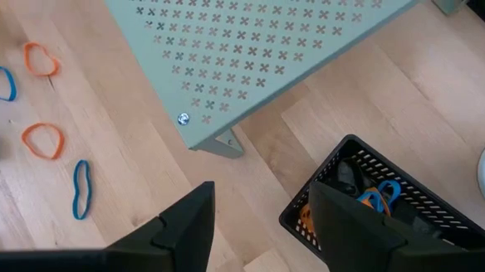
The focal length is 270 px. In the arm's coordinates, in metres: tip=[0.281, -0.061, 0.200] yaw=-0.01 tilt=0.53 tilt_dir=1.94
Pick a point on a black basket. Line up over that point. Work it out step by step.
Black basket: pixel (462, 233)
Going straight down, the gripper lands at: (287, 185)
Offset right in the picture: about 0.162 m
Offset up in the picture: about -0.043 m
Picture right, in the arm's axes = (cos(yaw), sin(yaw)) = (cos(-0.01), sin(-0.01)) = (1.000, -0.010)
Picture up, in the arm's axes = (-sin(yaw), cos(yaw)) = (0.010, 1.000)
Move = offset right * picture right + offset up * picture up = 0.162 * (1.000, -0.010) + (-0.043) * (0.010, 1.000) = (0.162, -0.045) m
Target = tip + move = (0.281, -0.061) + (0.162, -0.045) = (0.443, -0.106) m
Length of the move = sqrt(0.162^2 + (-0.045)^2) = 0.168 m
Lined up already (within 0.02 m)? 0.168 >= 0.02, so no
